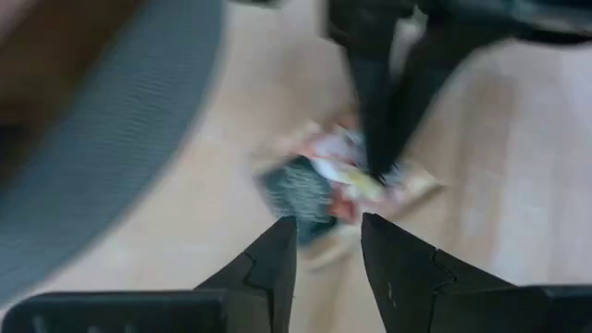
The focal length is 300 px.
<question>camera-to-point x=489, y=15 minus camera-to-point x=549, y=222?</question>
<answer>Looks like -3.7 cm.</answer>
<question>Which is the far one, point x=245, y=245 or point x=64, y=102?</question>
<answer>Point x=64, y=102.</answer>
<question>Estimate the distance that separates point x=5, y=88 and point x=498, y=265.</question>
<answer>Looks like 25.6 cm.</answer>
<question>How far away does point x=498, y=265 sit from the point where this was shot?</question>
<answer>The depth is 13.2 cm.</answer>
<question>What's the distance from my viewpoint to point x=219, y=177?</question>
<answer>It's 15.7 cm away.</answer>
